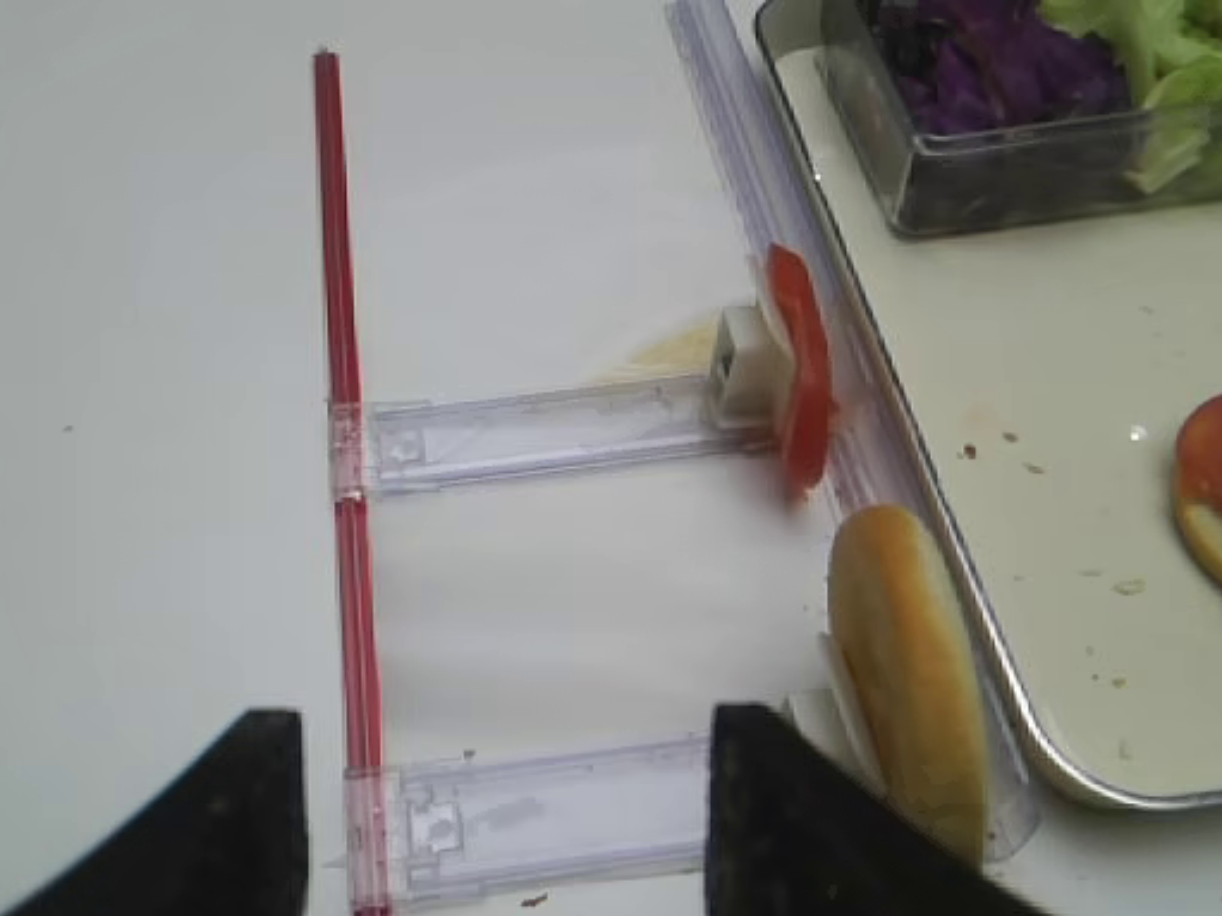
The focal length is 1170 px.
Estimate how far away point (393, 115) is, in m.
0.508
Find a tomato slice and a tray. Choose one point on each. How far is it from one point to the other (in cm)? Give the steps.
Tomato slice: at (809, 412), depth: about 35.3 cm
Tray: at (1053, 352), depth: about 41.8 cm
Difference across the image: about 10.6 cm
Depth difference = 41.8 - 35.3 = 6.5 cm
Distance = sqrt(difference across the image^2 + depth difference^2) = sqrt(10.6^2 + 6.5^2) = 12.4 cm
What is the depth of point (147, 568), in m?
0.387
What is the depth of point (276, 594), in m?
0.380
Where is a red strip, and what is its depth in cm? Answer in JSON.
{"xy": [357, 599], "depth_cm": 37.7}
